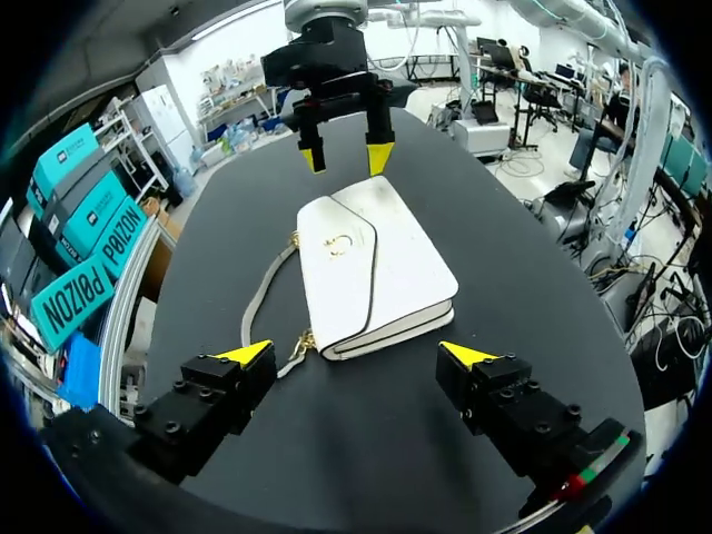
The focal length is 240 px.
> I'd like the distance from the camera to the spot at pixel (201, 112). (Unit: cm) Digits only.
332.9
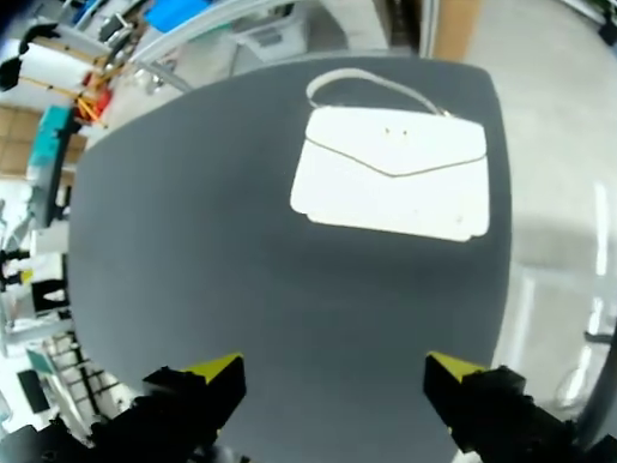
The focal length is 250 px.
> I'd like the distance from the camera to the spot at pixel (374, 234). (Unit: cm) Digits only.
29.2
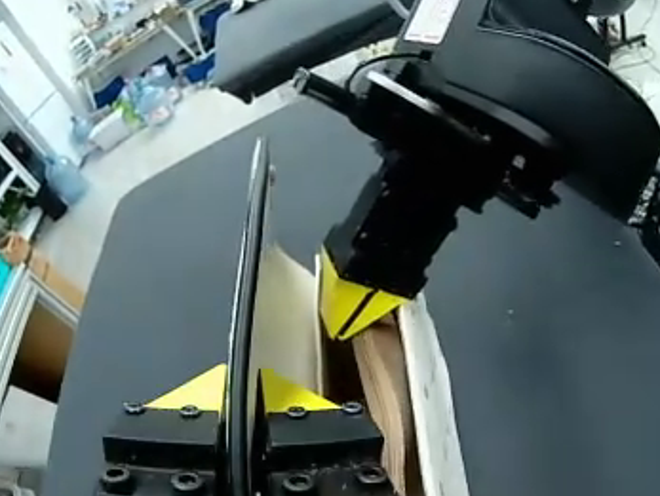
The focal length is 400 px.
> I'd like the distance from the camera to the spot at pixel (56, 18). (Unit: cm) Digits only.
362.4
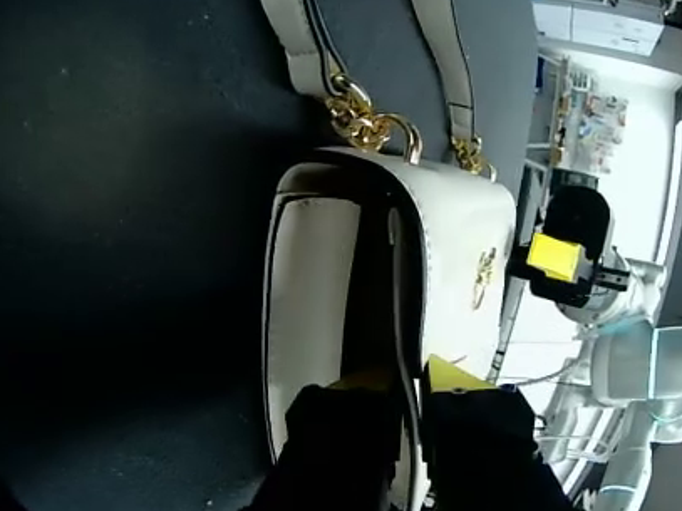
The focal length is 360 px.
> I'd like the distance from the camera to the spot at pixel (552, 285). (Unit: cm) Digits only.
28.7
